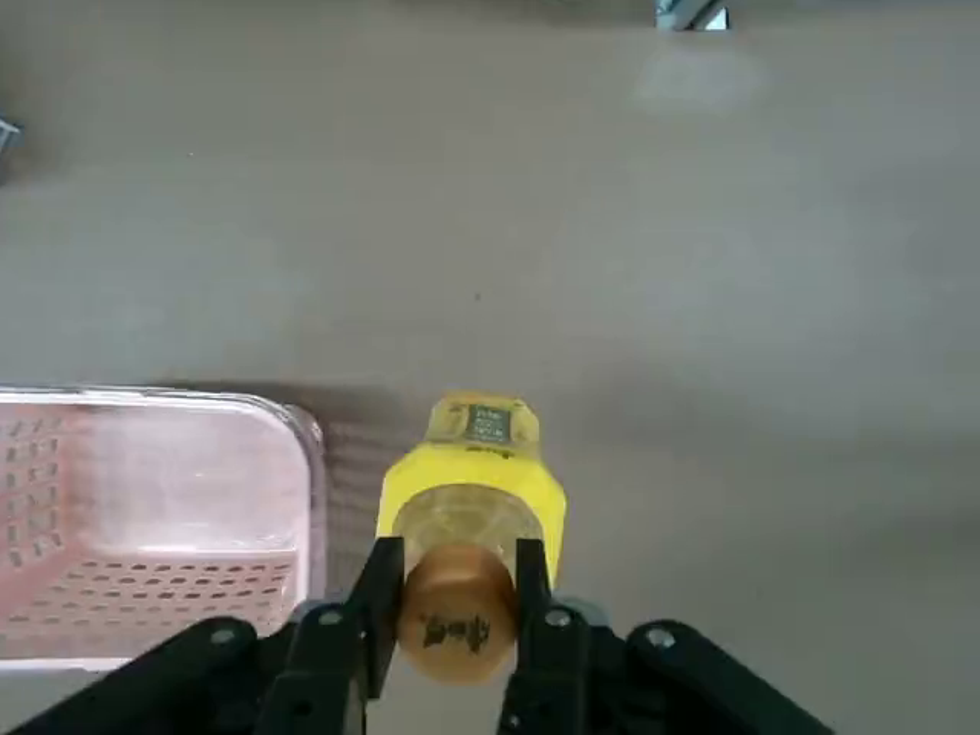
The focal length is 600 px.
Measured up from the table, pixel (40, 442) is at 4.8 cm.
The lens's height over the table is 59.9 cm.
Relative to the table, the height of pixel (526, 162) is 0.0 cm.
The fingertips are 44.6 cm off the table.
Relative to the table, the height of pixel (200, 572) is 4.0 cm.
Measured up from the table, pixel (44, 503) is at 4.2 cm.
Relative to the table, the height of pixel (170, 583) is 6.2 cm.
